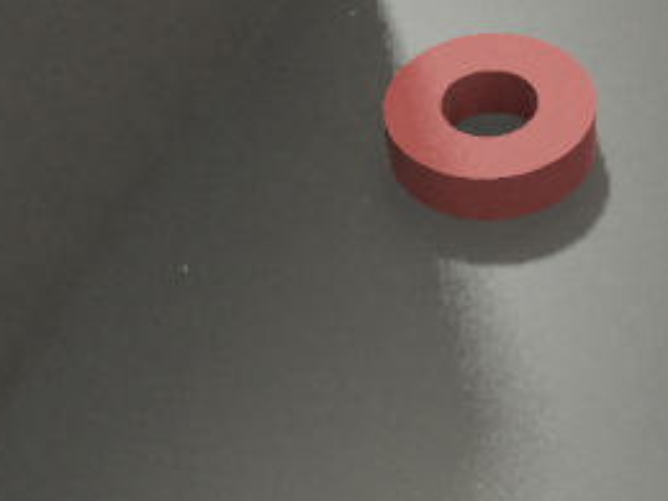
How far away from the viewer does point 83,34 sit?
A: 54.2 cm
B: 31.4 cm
A
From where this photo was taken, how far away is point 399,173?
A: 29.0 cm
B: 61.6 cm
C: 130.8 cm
B
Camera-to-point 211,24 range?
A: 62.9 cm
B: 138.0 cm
A
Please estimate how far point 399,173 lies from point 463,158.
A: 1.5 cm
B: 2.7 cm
B
